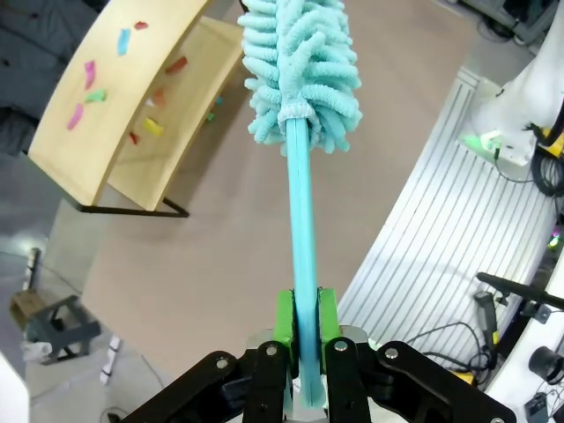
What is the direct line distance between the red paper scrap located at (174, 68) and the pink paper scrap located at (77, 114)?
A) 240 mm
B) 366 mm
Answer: A
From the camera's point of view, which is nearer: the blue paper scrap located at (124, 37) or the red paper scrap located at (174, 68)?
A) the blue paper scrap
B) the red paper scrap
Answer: A
